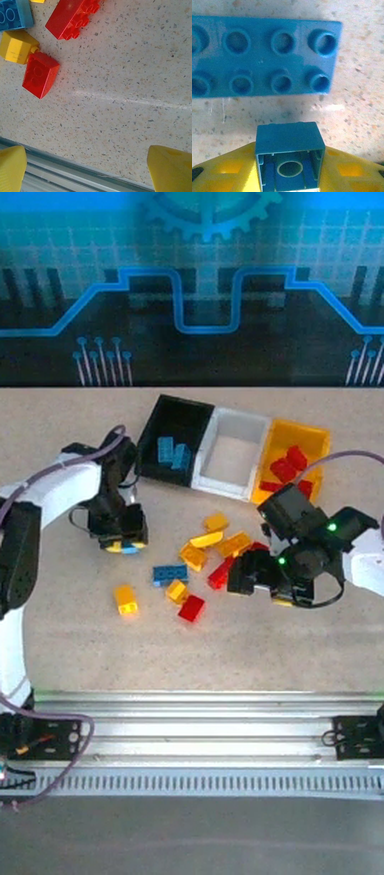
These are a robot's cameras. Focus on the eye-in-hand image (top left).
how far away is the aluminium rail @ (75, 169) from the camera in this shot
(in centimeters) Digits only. 27.7
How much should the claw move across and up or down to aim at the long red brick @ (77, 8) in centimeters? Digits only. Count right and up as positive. (-0.8, 7.4)
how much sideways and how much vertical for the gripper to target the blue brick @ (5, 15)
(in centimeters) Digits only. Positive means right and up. (-9.2, 6.9)
